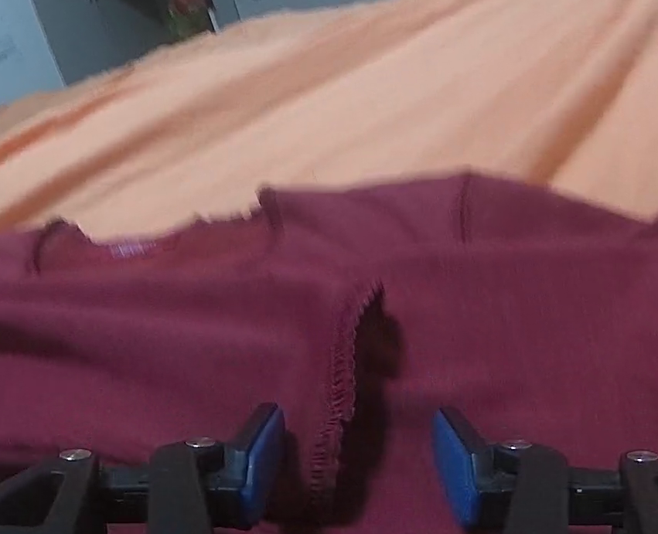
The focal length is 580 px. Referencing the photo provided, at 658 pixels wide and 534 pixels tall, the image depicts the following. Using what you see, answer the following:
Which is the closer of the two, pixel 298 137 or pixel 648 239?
pixel 648 239

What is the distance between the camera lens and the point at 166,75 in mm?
693

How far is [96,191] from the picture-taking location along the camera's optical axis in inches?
18.17

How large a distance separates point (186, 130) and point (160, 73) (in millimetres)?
265

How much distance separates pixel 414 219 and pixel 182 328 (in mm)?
111

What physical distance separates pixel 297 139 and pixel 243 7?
8.509 ft

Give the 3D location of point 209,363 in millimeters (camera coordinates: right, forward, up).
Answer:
(-40, 188, -32)

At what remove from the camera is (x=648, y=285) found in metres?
0.181

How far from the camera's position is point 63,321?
226mm

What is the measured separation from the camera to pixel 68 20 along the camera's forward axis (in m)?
2.631

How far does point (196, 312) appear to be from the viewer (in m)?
0.223

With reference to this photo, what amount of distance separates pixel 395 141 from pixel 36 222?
30.3 cm

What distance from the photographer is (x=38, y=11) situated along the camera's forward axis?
2432 millimetres

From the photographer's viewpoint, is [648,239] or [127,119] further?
[127,119]

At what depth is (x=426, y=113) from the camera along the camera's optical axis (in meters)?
0.391

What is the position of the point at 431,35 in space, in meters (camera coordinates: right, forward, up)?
(0.097, 0.534, 0.227)

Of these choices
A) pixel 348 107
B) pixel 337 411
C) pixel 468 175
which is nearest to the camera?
pixel 337 411

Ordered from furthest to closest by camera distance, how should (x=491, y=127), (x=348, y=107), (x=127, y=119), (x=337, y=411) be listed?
(x=127, y=119), (x=348, y=107), (x=491, y=127), (x=337, y=411)

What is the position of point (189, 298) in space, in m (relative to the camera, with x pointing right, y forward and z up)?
(-0.055, 0.228, -0.012)

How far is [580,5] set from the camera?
19.61 inches

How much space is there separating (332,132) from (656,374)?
299mm

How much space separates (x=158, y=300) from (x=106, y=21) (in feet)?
10.536

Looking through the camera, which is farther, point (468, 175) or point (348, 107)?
point (348, 107)
